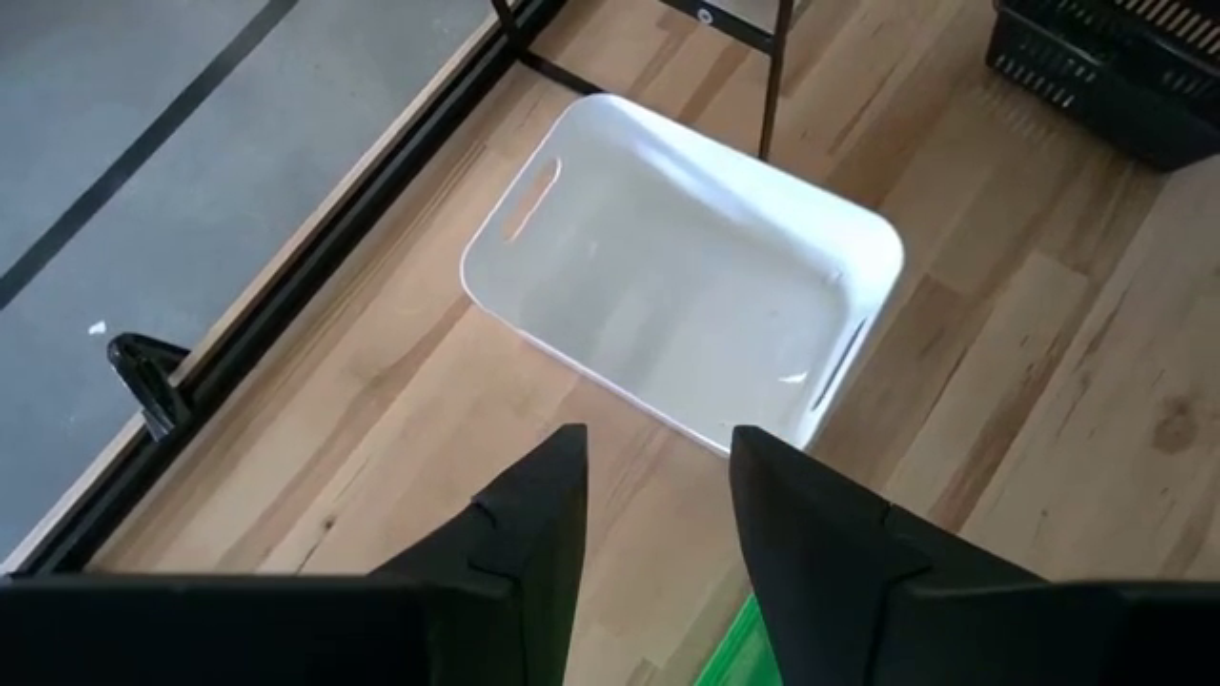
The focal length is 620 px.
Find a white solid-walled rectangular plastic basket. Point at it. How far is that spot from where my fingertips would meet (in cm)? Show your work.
Where the fingertips would meet: at (671, 455), depth: about 11.0 cm
White solid-walled rectangular plastic basket: at (683, 269), depth: about 39.3 cm
Ahead = object depth - fingertip depth = 39.3 - 11.0 = 28.3 cm
Right of the fingertips: about 3.4 cm
Down from the fingertips: about -6.9 cm
Distance = sqrt(ahead^2 + right^2 + down^2) = sqrt(28.3^2 + 3.4^2 + (-6.9)^2) = 29.3 cm
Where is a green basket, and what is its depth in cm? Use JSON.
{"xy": [748, 645], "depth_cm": 32.8}
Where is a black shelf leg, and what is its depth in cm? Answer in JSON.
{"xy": [145, 359], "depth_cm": 39.6}
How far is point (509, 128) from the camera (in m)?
0.438
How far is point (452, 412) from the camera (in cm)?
38.4
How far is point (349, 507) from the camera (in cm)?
37.5
